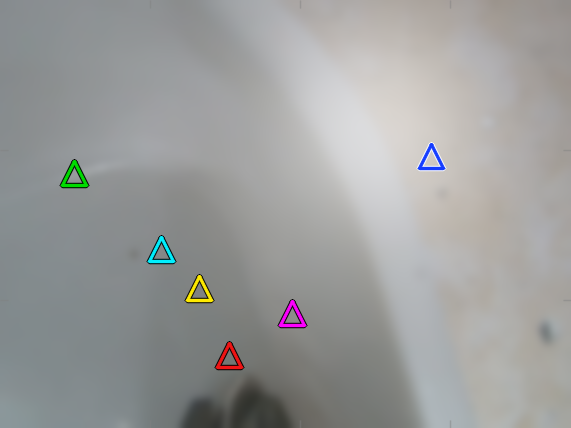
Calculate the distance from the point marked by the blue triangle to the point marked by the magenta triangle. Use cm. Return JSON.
{"value_cm": 6.0}
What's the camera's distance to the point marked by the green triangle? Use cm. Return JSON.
{"value_cm": 8.7}
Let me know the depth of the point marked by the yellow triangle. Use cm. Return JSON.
{"value_cm": 9.2}
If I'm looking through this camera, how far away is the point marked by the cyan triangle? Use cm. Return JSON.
{"value_cm": 9.1}
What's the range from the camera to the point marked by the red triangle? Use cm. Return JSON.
{"value_cm": 9.4}
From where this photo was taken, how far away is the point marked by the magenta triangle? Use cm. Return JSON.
{"value_cm": 9.7}
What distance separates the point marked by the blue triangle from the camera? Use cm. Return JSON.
{"value_cm": 10.4}
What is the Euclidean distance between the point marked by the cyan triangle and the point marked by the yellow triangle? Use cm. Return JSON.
{"value_cm": 1.5}
